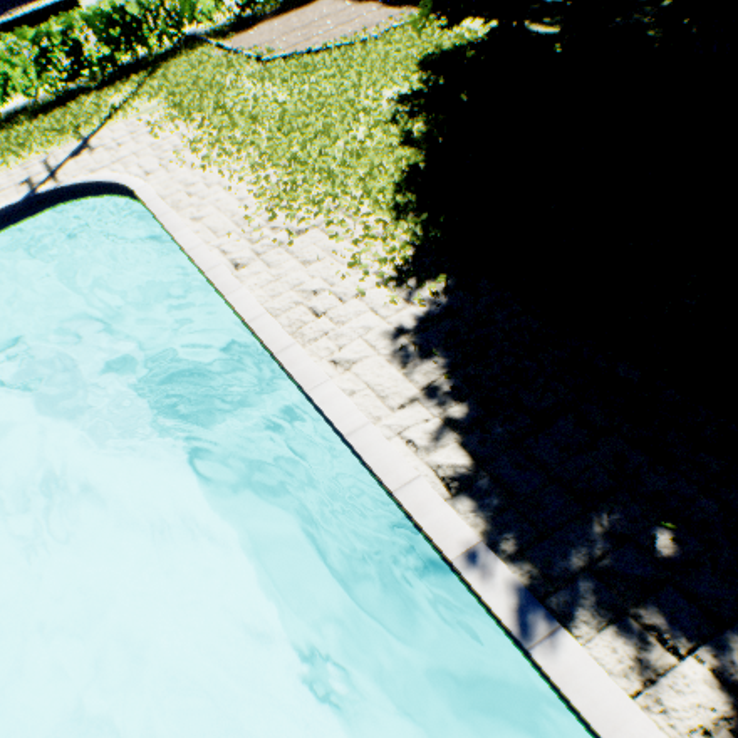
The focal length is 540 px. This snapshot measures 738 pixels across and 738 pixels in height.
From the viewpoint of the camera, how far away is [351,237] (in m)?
8.12

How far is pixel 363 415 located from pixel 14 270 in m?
11.3

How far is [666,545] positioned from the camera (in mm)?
4092

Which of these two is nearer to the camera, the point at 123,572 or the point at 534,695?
the point at 534,695

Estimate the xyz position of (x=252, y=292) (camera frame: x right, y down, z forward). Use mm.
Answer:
(-1651, -1024, 7558)

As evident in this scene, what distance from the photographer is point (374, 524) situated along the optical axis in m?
6.57

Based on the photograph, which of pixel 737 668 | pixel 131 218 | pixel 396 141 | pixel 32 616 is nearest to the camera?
pixel 737 668

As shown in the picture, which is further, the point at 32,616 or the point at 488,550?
the point at 32,616

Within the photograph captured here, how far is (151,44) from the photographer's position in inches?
759

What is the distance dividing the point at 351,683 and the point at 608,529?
3.45 metres

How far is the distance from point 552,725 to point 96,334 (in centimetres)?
1261

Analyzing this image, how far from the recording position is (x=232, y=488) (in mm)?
8306

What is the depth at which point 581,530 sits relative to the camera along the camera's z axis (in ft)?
14.0

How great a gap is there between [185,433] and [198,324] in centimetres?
357

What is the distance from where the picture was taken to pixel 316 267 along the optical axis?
7.73 m

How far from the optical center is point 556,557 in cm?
414

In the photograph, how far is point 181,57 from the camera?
17881 mm

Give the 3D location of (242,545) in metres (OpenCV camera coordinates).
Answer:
(-1.85, 2.60, 7.44)

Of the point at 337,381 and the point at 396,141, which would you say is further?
the point at 396,141

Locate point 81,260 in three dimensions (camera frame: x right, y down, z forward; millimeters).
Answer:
(-7151, -2622, 13123)

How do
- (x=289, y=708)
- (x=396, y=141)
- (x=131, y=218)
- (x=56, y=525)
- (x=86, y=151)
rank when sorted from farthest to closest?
1. (x=86, y=151)
2. (x=131, y=218)
3. (x=396, y=141)
4. (x=56, y=525)
5. (x=289, y=708)

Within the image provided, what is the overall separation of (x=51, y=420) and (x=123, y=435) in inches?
84.0

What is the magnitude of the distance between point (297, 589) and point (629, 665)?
14.2 feet
